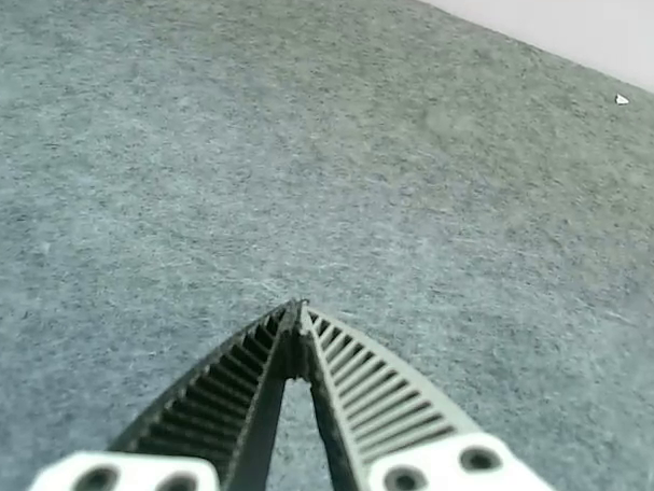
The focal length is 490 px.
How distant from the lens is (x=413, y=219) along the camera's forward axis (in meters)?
0.246

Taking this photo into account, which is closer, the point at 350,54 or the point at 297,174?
the point at 297,174

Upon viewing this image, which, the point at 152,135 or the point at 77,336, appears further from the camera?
the point at 152,135

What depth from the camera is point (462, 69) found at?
0.344m

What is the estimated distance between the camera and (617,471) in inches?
7.25

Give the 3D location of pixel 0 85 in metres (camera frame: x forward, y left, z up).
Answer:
(0.254, 0.171, 0.084)

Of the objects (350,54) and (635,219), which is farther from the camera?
(350,54)

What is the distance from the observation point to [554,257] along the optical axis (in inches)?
9.71

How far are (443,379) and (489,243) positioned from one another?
0.082 m

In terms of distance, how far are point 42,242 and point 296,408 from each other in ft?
0.408

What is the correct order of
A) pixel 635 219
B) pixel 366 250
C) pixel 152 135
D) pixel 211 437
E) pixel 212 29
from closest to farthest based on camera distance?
pixel 211 437, pixel 366 250, pixel 152 135, pixel 635 219, pixel 212 29

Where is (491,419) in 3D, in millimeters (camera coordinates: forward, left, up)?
(188, -63, -67)

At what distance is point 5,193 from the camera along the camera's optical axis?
21.3 cm

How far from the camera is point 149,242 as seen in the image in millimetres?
210

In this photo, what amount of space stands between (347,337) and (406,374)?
2.0 cm

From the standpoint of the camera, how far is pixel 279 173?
0.817 ft

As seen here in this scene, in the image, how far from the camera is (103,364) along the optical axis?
0.575 feet

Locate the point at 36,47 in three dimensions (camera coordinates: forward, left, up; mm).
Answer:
(277, 166, 113)

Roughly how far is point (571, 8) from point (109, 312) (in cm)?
37.1

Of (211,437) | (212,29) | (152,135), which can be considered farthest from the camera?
(212,29)

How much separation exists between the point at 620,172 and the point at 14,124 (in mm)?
341

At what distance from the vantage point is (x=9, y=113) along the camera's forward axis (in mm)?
243

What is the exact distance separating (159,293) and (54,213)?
62 millimetres
